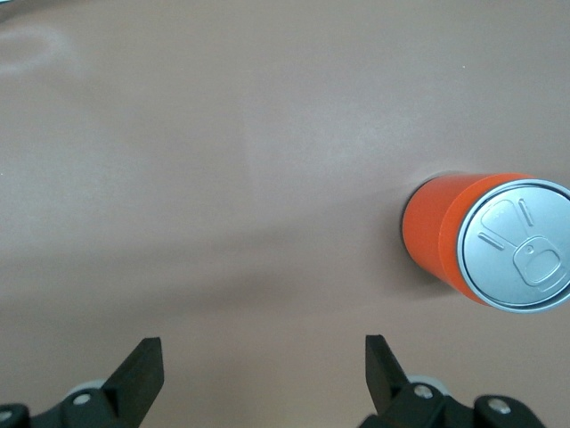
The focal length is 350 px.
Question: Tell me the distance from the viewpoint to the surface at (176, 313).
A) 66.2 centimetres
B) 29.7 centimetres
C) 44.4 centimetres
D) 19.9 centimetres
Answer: A)

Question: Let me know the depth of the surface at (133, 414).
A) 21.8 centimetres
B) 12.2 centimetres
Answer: B)

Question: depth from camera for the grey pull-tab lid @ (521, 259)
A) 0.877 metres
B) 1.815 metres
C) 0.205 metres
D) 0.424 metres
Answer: D)

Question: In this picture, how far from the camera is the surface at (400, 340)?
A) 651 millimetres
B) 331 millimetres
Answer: A)

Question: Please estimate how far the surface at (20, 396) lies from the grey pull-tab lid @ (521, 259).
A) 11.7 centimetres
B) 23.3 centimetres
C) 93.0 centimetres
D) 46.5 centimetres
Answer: C)

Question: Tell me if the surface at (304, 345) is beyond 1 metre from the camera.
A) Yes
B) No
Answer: B)

